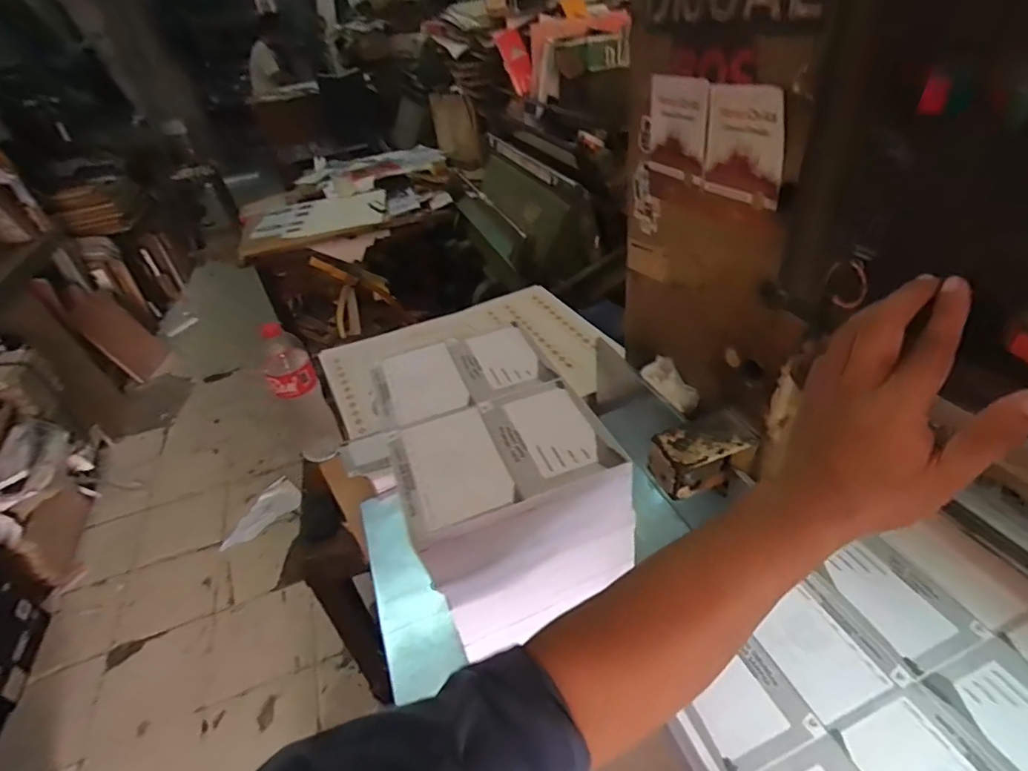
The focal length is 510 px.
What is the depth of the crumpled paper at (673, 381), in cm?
68.8
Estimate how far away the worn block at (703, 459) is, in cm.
59.7
